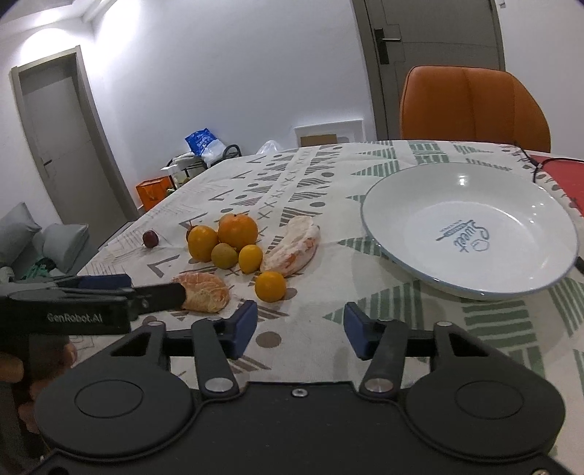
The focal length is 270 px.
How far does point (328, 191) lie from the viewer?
13.82 inches

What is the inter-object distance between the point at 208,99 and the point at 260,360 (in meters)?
2.067

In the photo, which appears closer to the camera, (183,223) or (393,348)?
(393,348)

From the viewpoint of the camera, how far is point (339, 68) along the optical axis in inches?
55.49

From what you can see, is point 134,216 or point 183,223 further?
point 134,216

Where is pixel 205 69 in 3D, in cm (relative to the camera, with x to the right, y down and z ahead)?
(-69.4, -125.8, 161.8)

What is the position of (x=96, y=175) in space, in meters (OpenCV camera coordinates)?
(-2.040, -0.657, 2.106)

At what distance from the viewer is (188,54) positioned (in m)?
1.563

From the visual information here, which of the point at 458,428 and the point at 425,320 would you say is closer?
the point at 458,428

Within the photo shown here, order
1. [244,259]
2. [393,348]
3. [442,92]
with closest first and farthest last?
[393,348], [244,259], [442,92]

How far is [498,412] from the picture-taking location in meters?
0.038

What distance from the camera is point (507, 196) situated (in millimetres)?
227

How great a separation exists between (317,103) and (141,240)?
1.545 meters

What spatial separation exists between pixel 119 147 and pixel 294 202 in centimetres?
276.8

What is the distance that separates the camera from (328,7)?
117.2 centimetres

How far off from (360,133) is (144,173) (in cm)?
209.8

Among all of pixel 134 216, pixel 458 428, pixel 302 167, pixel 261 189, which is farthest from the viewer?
pixel 134 216

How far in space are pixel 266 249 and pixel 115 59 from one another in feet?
9.140

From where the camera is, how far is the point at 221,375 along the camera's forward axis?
6.0cm

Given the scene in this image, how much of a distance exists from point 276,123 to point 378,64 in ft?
2.608

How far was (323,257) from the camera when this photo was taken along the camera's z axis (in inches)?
9.81

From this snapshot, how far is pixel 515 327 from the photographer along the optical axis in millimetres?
138

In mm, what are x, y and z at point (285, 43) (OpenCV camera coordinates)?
(-92, -1248, 1388)
